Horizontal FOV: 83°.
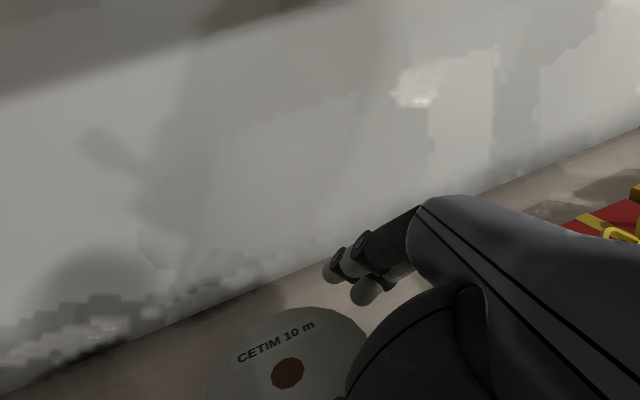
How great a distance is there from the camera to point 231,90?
0.25 m

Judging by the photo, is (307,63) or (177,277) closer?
(307,63)

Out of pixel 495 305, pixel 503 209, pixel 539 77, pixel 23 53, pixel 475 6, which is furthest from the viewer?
pixel 539 77

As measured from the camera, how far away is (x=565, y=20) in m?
0.32

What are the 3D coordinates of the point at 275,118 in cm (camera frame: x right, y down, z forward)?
(-3.3, -6.1, 27.0)

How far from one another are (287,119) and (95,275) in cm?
18.8

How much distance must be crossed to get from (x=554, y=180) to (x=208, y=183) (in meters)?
0.32

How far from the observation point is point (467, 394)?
2.61 inches

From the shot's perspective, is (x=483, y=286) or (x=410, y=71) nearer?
(x=483, y=286)

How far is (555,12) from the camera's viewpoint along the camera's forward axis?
0.31 metres

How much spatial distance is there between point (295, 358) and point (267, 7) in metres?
0.22

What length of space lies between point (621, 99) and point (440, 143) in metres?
0.22

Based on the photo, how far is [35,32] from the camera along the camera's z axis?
0.21m

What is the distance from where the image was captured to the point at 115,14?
0.22m

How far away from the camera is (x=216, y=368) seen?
0.17 meters

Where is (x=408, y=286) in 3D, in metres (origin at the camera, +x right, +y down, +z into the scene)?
(0.068, 0.067, 0.278)

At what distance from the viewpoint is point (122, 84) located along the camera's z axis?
231mm

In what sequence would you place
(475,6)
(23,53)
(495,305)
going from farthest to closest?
(475,6)
(23,53)
(495,305)

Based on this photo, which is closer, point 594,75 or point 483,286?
point 483,286

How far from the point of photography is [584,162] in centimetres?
36.3

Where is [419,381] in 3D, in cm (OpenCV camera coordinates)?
(1.9, 3.5, 7.0)

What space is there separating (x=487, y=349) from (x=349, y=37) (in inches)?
9.75

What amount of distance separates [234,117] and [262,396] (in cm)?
18.3
